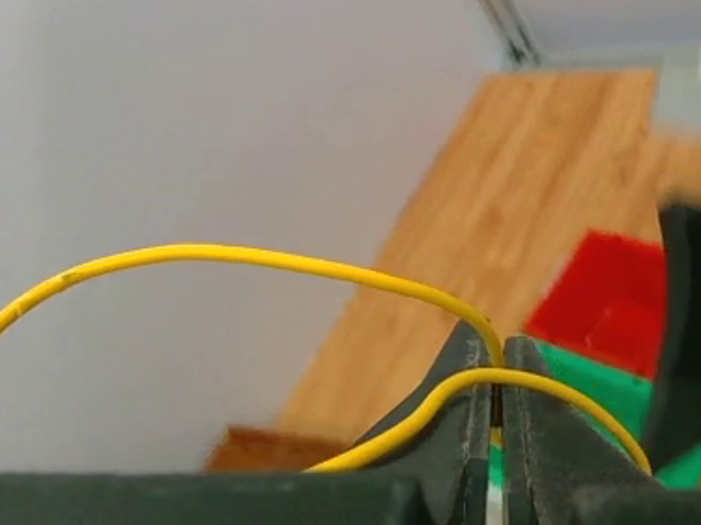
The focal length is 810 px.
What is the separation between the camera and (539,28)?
1.076 metres

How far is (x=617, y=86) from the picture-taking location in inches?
36.31

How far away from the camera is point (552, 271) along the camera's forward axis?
806 mm

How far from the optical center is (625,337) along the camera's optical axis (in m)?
0.707

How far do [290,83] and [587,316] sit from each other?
39.8cm

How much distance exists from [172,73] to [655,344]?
50.5cm

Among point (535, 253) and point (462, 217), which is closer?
point (535, 253)

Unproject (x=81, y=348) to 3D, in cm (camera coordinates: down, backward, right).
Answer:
(7.4, -75.6, -22.8)

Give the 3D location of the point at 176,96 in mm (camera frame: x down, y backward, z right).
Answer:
(-155, -787, -156)

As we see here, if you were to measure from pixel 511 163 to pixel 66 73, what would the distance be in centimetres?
48.1

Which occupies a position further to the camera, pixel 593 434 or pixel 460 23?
pixel 460 23

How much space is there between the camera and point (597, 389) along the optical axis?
0.625 metres

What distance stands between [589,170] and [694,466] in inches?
15.42

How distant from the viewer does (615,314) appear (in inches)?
28.59

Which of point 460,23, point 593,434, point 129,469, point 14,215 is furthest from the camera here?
point 460,23

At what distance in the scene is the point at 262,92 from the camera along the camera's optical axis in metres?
0.851

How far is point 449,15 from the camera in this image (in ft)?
3.370
